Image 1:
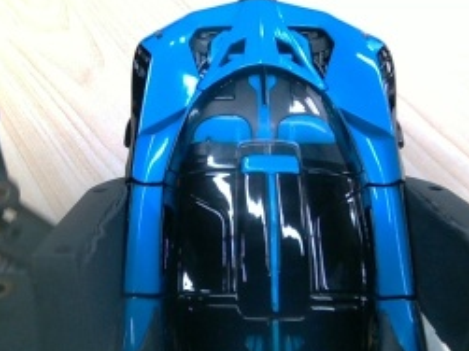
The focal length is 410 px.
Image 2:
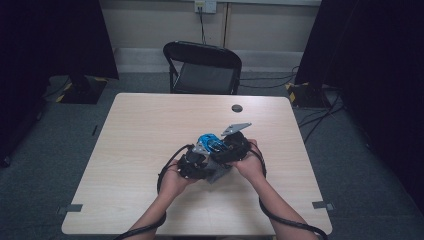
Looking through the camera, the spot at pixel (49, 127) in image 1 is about twenty-two centimetres away.
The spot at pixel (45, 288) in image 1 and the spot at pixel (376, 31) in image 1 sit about twenty-four centimetres from each other.
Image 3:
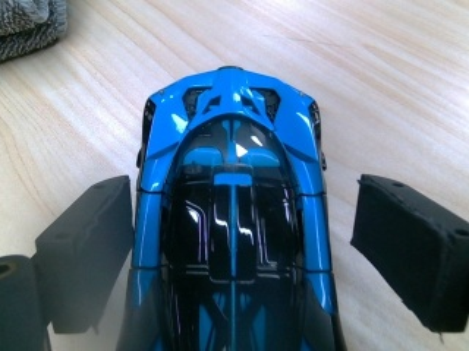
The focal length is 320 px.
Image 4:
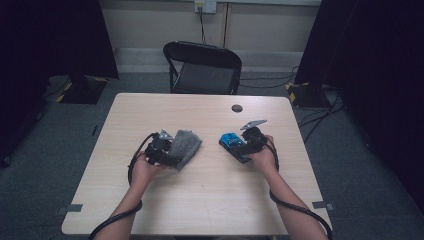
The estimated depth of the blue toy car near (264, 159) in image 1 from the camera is eight centimetres.
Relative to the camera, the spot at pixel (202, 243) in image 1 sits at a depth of eight centimetres.
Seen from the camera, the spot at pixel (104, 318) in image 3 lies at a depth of ten centimetres.
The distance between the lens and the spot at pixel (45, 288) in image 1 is six centimetres.
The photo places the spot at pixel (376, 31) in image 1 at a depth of twenty-five centimetres.
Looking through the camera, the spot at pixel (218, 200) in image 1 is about eight centimetres away.
